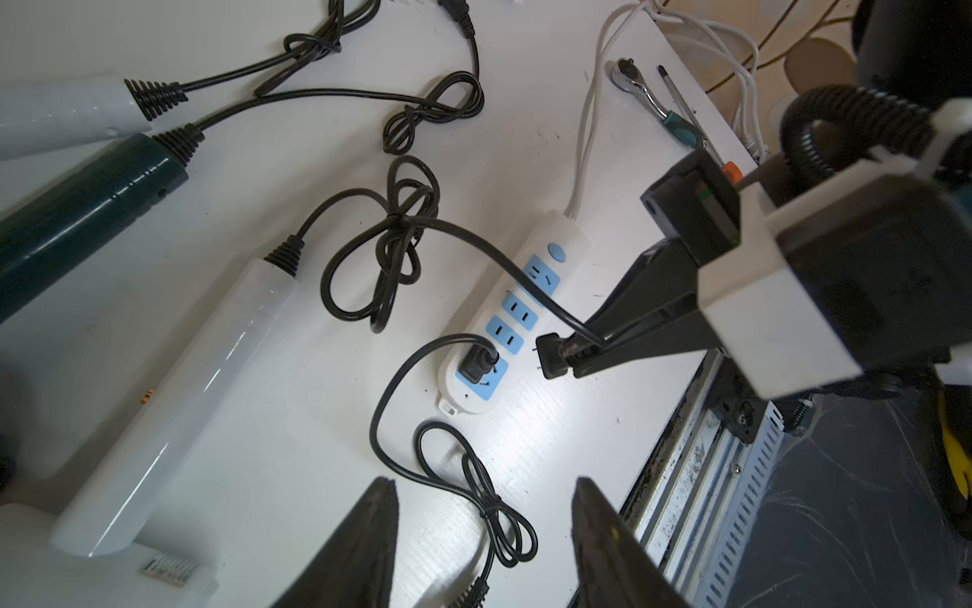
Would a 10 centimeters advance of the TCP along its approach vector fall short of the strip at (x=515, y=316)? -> yes
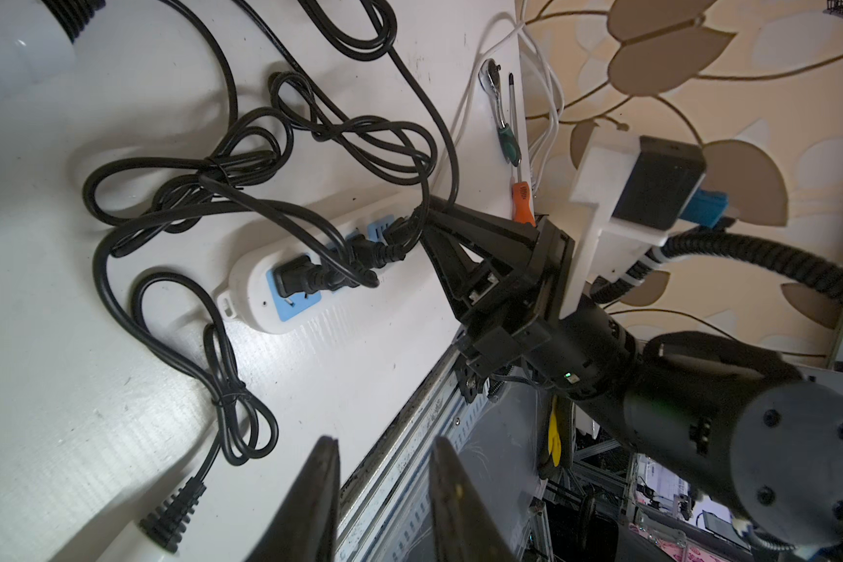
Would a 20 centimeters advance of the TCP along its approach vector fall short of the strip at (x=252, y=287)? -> no
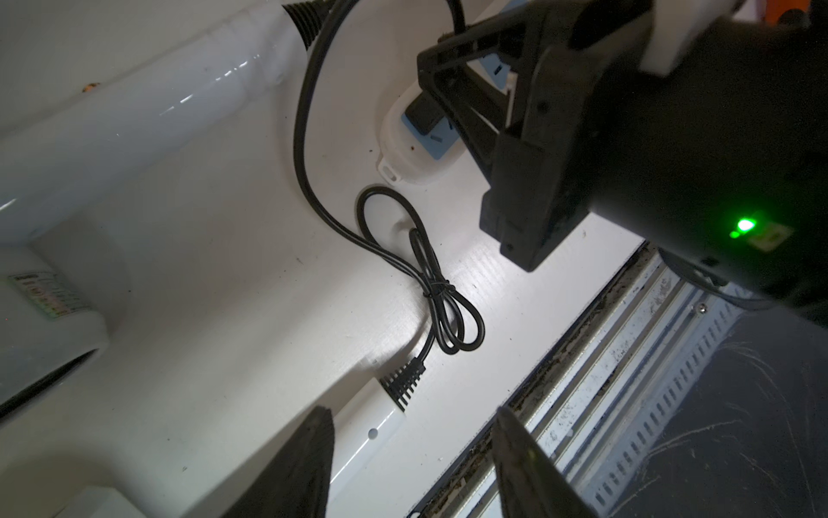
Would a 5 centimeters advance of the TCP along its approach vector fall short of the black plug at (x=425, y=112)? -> yes
